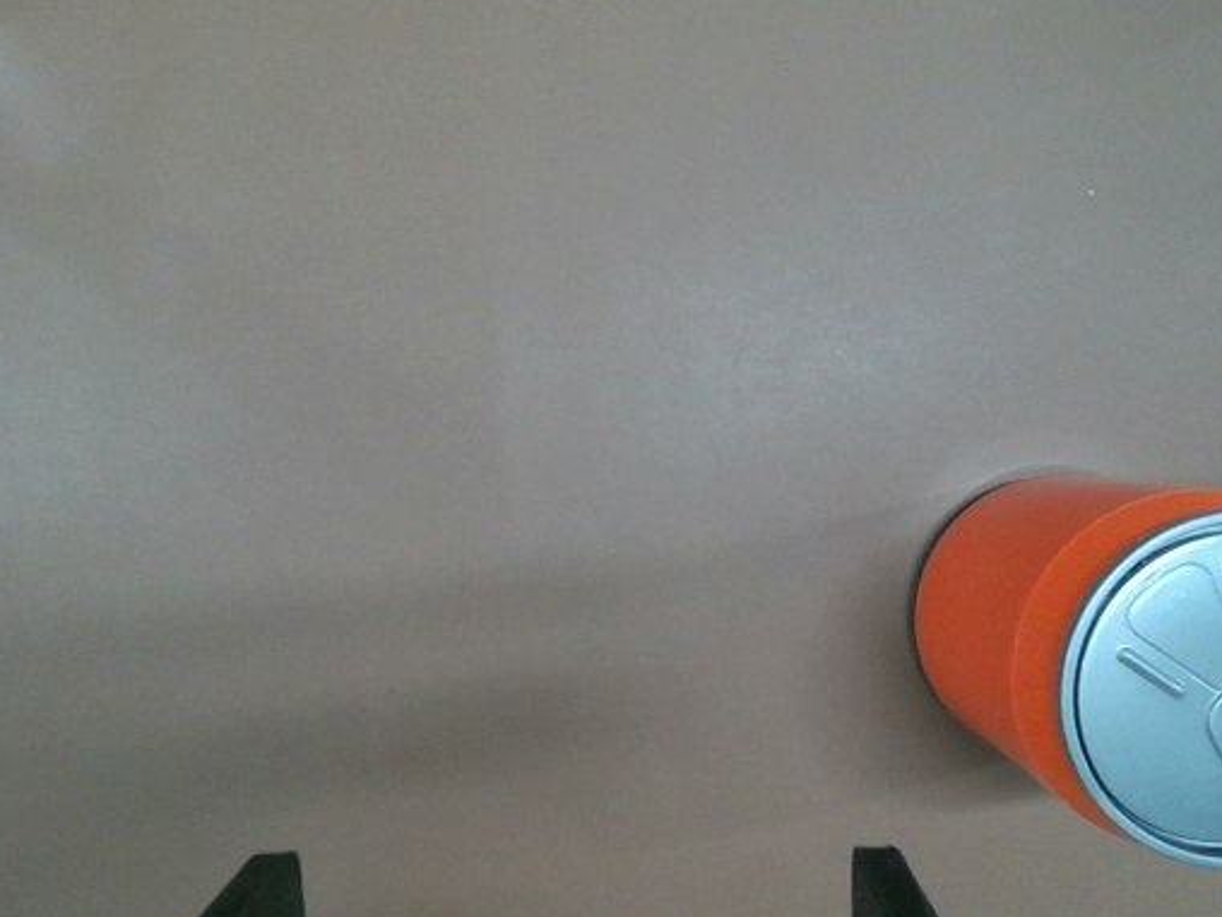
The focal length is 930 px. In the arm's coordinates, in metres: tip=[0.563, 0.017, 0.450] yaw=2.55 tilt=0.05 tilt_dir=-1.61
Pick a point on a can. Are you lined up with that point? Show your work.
Can: at (1177, 653)
Going straight down, the gripper lands at: (637, 567)
Error right in the picture ~ 0.246 m
Error up in the picture ~ -0.020 m
Picture right, in the arm's axes = (cos(yaw), sin(yaw)) = (cos(2.55), sin(2.55)) = (-0.830, 0.558)
Picture up, in the arm's axes = (-sin(yaw), cos(yaw)) = (-0.558, -0.830)
Move = error right * picture right + error up * picture up = 0.246 * (-0.830, 0.558) + (-0.020) * (-0.558, -0.830) = (-0.193, 0.154) m
Target = tip + move = (0.563, 0.017) + (-0.193, 0.154) = (0.370, 0.171) m
Length of the move = sqrt((-0.193)**2 + 0.154**2) = 0.247 m
Lined up (within 0.02 m)? 0.247 >= 0.02, so no
